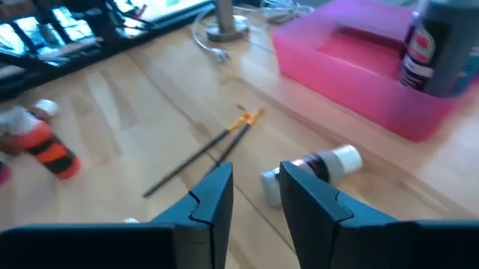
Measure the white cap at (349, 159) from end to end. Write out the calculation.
Real span: about 2.7 cm
Edge pixels: (342, 146), (355, 170)
Span in the image = sqrt((355 - 342)^2 + (170 - 146)^2) = 27 px
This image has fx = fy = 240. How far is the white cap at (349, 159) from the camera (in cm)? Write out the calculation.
Distance from the camera = focal length * real span / span in the image = 240 * 2.7 / 27 = 24.0 cm
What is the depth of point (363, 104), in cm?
30.0
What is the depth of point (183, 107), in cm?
38.2
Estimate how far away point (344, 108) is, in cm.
32.8
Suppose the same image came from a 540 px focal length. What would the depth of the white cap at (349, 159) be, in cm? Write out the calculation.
Distance from the camera = focal length * real span / span in the image = 540 * 2.7 / 27 = 54.0 cm
